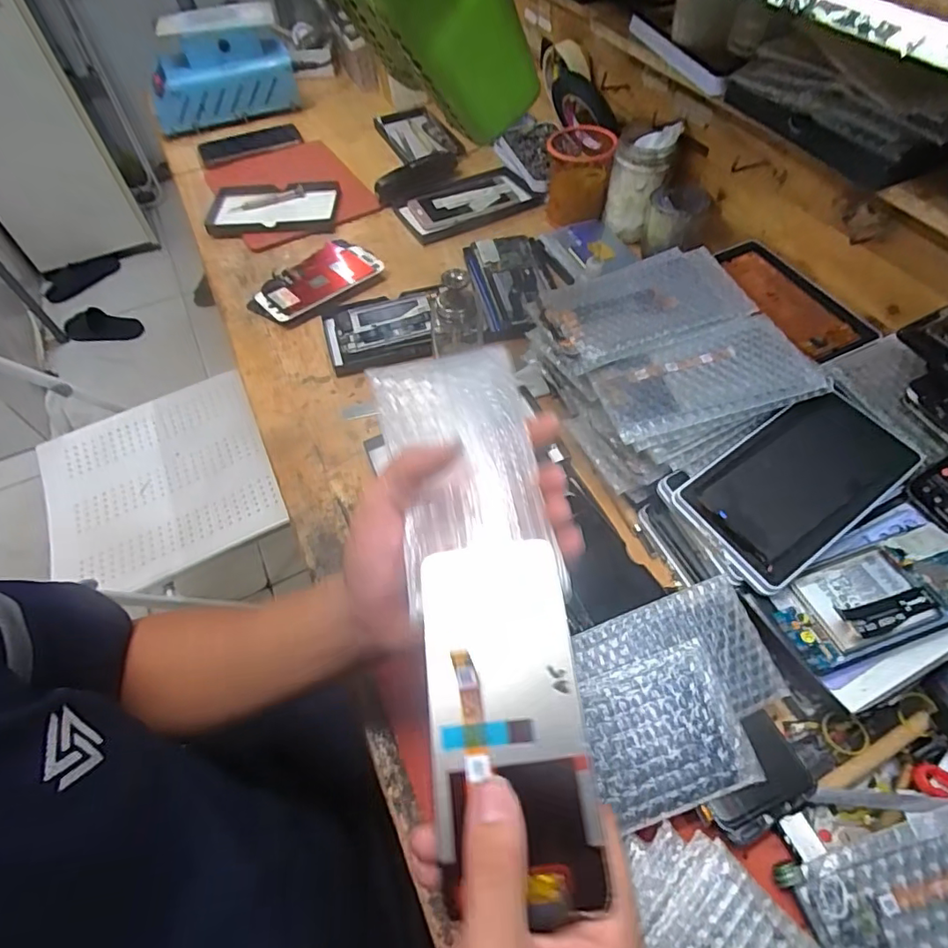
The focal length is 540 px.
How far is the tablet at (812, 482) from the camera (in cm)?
42.5
